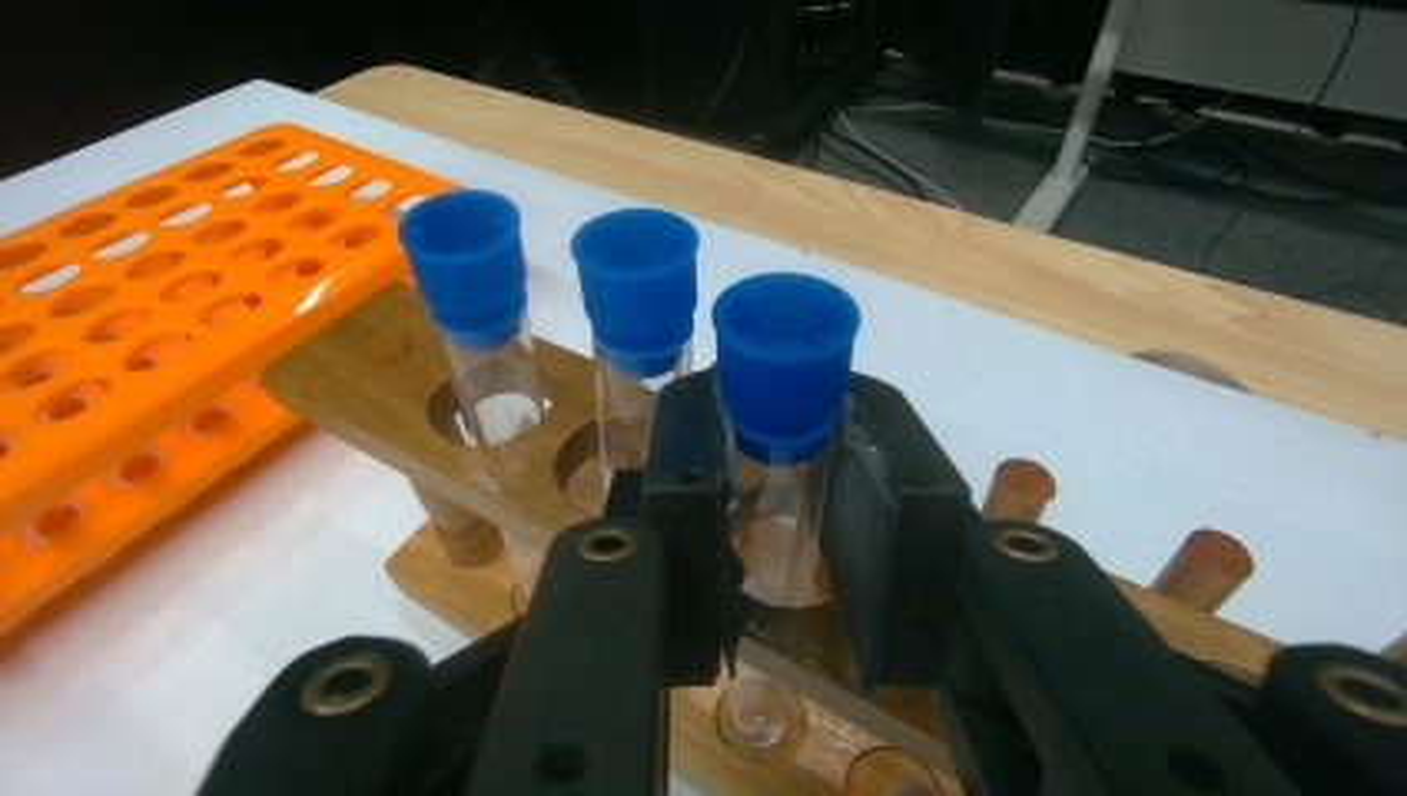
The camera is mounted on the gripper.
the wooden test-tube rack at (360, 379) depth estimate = 0.14 m
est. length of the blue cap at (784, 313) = 0.02 m
